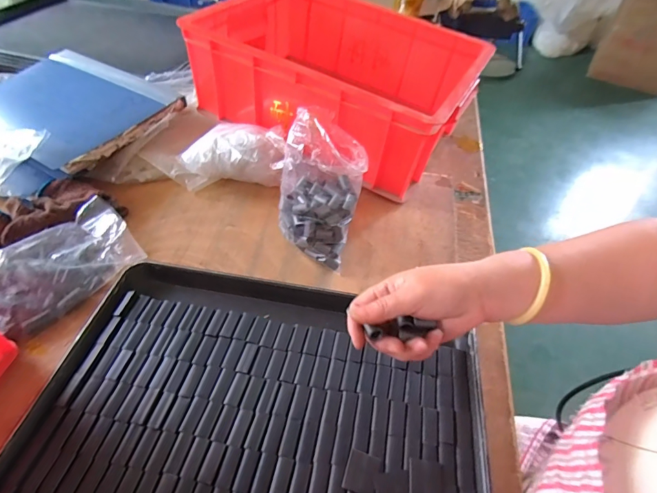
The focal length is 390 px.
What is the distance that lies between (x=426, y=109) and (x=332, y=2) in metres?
0.26

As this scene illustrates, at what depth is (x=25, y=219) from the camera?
0.48 m

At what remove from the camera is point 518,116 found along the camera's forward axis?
2.23m

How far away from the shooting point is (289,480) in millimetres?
318

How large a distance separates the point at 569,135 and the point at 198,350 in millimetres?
2456

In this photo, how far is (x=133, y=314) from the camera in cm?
41.8

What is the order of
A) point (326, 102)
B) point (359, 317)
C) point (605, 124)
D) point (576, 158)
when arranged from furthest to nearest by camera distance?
point (605, 124) → point (576, 158) → point (326, 102) → point (359, 317)

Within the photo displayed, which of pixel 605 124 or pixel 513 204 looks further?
pixel 605 124

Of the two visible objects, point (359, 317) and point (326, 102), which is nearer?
point (359, 317)

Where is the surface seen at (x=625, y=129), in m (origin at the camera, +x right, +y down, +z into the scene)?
(1.753, -0.693, 2.303)

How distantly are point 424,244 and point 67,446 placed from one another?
436 millimetres

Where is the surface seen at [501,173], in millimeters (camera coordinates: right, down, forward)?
(833, -350, 1878)

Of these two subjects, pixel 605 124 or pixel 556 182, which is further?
pixel 605 124

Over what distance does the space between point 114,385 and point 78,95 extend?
1.643ft

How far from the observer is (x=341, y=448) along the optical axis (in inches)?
13.15

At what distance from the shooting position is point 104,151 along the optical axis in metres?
0.56

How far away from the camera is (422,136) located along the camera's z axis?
49.4 cm

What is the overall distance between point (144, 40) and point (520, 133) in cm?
189.0

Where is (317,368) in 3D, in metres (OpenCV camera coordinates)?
(-0.010, 0.120, 0.384)

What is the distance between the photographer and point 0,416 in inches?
14.43

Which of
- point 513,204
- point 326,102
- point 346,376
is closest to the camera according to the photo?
point 346,376

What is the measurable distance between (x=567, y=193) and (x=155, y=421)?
2.00m

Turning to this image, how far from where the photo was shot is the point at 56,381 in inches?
14.35
